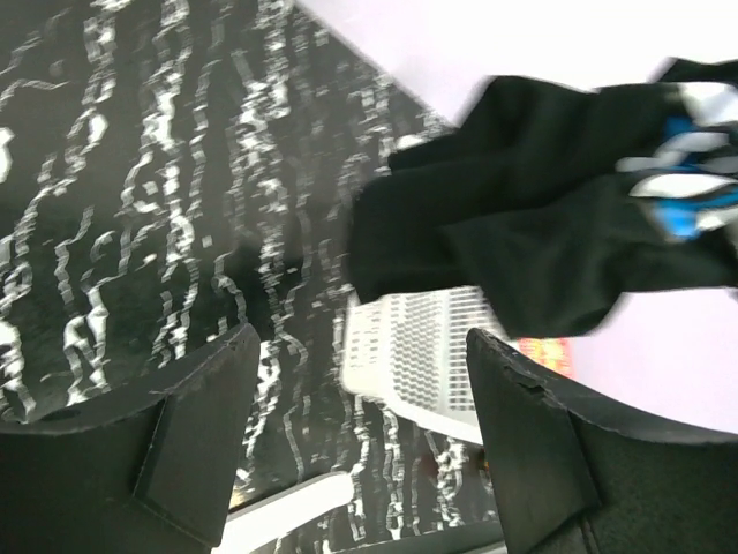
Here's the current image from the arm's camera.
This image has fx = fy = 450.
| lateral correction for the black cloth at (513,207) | right |
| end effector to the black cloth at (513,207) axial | 15 cm |
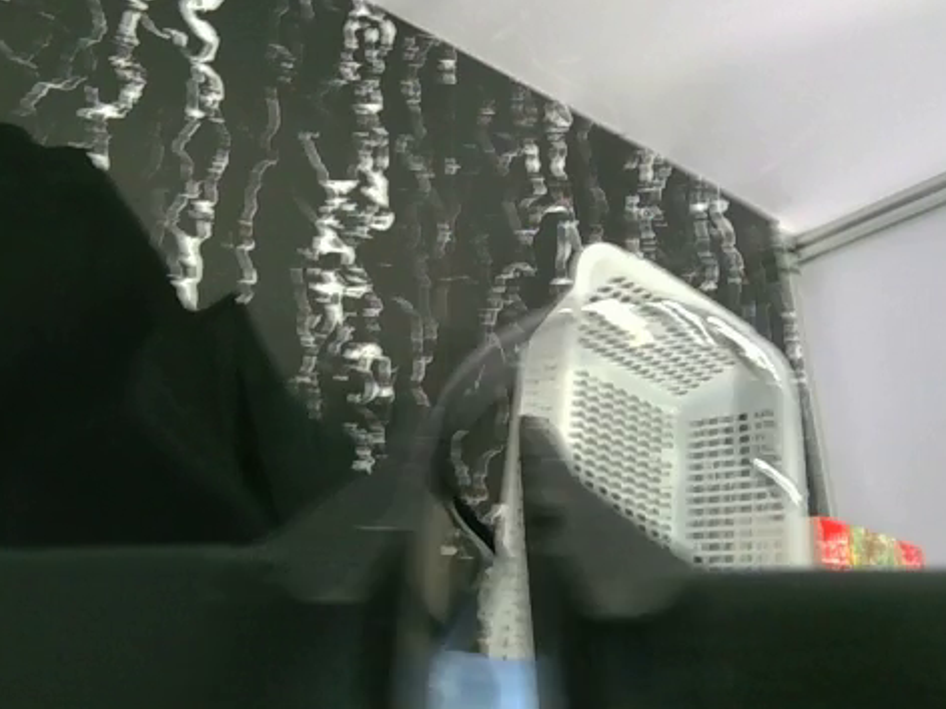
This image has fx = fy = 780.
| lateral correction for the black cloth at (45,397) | left |
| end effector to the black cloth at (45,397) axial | 15 cm |
